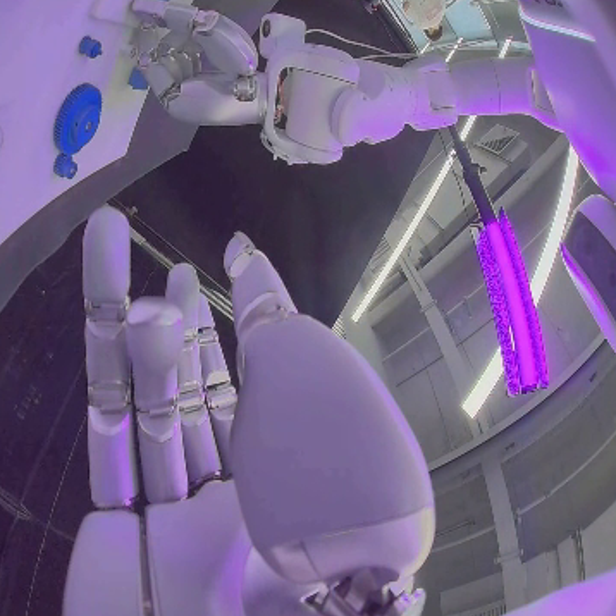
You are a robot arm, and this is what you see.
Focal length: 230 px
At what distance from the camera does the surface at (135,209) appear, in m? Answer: Close to 0.87 metres.
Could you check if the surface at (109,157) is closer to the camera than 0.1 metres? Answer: no
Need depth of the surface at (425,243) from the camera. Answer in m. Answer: The camera is 3.40 metres from the surface at (425,243).
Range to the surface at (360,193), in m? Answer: Maybe 1.34 metres.
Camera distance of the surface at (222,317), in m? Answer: Looks like 1.01 metres.
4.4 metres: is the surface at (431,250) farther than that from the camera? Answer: no
